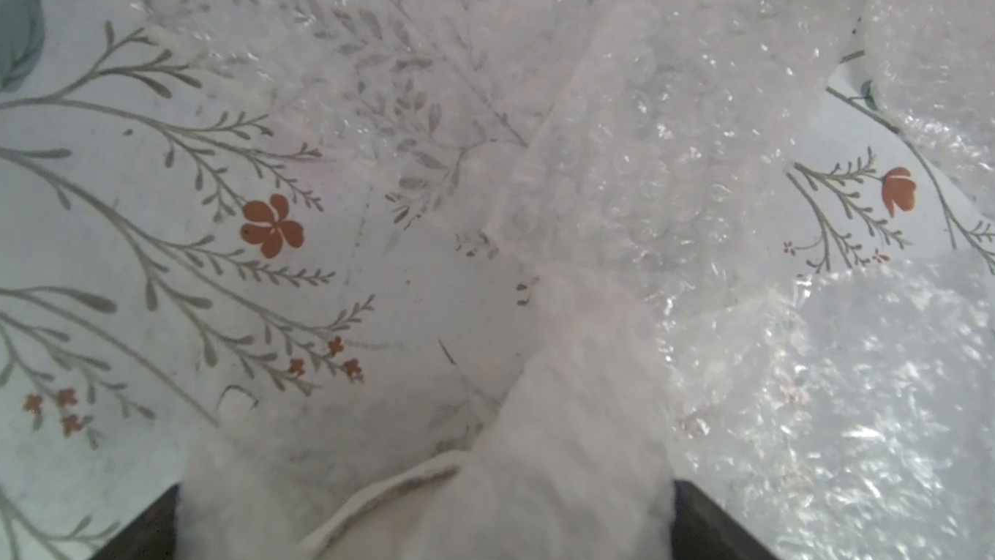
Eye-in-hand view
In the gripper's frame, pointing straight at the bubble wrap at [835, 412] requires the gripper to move down.
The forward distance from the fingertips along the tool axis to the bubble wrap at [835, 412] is 44 millimetres.
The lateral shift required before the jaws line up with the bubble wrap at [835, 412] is 115 millimetres right.
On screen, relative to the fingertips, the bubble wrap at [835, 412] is higher.
